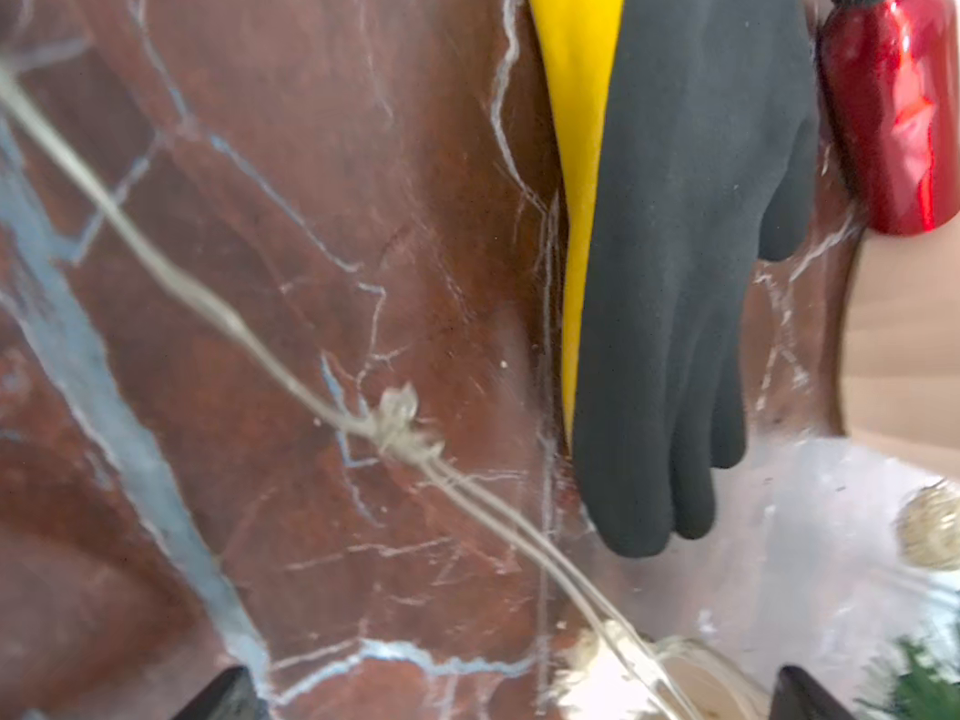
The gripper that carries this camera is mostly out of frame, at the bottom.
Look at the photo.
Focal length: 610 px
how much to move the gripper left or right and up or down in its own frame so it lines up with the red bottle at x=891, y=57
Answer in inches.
Shift 5.9 in to the right and 3.0 in up.
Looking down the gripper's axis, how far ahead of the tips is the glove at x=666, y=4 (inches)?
Looks like 2.8 in.
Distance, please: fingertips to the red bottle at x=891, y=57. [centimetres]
26.2 cm from the fingertips.
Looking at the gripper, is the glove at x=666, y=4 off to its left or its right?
Right for the glove at x=666, y=4.
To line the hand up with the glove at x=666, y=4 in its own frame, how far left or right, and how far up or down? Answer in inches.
Aligning the claw with the glove at x=666, y=4 in gripper coordinates takes 1.2 in to the right and 3.6 in up.
